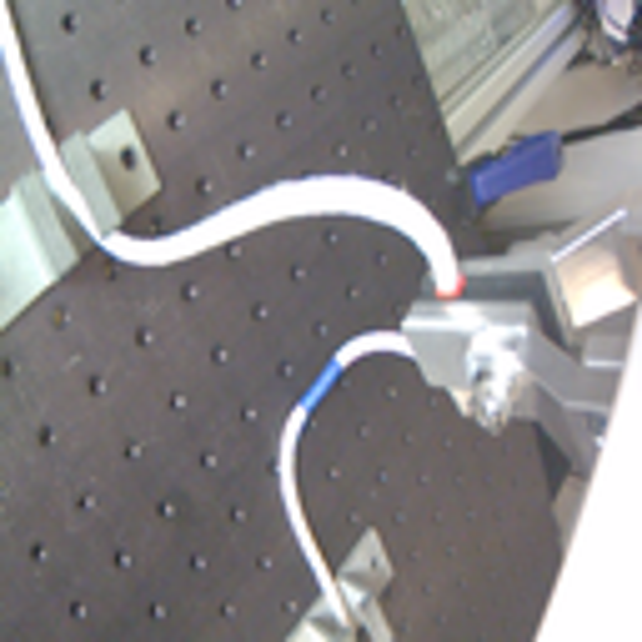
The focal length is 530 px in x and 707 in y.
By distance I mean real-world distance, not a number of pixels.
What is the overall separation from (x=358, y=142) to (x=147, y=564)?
18.9 centimetres

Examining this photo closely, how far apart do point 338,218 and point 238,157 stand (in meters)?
0.060

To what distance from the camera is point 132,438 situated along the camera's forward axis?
211 millimetres

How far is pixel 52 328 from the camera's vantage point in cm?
19.0

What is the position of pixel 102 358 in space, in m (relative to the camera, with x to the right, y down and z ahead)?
(-0.086, 0.010, 0.203)

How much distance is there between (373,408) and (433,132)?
13.2 centimetres

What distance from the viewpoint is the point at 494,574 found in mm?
364

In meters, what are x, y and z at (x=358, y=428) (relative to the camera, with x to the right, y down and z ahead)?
(0.022, 0.042, 0.284)

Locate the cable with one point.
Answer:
(253,223)

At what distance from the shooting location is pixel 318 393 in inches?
9.86

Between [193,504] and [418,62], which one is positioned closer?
[193,504]

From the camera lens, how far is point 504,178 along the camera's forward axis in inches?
12.59

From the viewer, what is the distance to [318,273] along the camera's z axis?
0.869ft

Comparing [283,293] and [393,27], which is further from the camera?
[393,27]

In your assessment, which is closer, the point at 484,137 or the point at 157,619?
the point at 157,619

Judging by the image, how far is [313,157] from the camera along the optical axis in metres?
0.262

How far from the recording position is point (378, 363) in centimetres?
28.9

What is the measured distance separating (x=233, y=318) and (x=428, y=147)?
0.495ft
